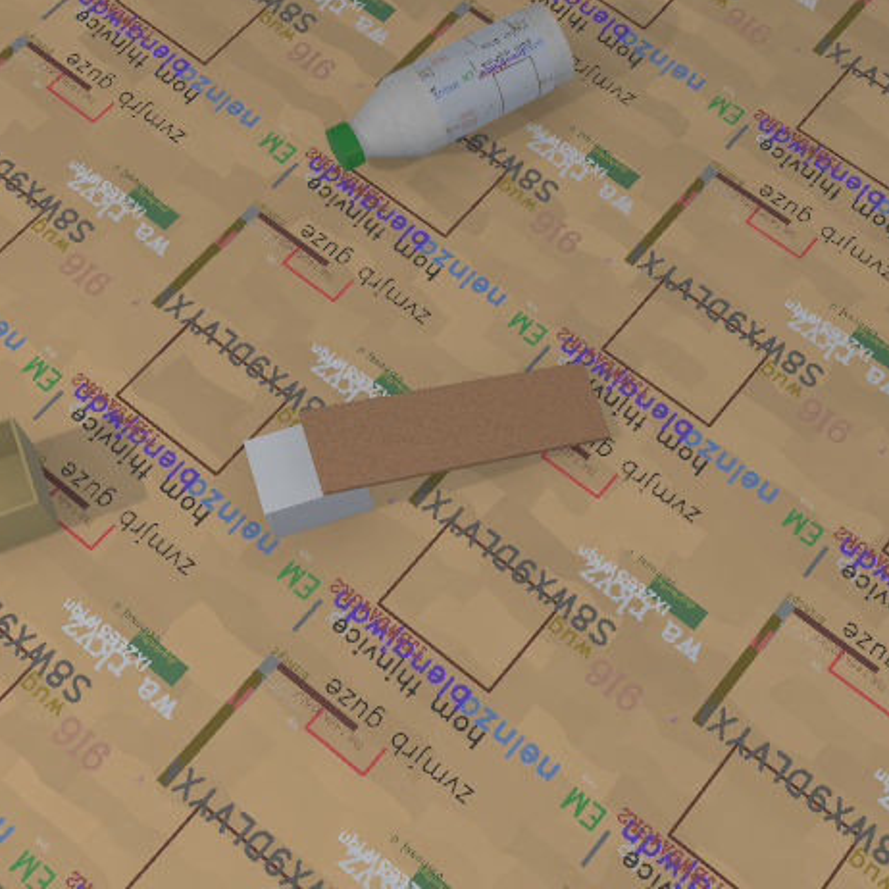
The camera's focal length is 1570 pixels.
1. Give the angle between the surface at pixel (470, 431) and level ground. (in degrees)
Roughly 16°
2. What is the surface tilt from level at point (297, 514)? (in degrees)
Roughly 89°
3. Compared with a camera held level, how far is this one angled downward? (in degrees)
Roughly 67°
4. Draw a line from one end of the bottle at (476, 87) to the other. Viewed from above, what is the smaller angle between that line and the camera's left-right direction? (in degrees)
Roughly 31°
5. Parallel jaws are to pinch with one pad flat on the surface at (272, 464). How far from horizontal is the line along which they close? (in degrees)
Roughly 90°
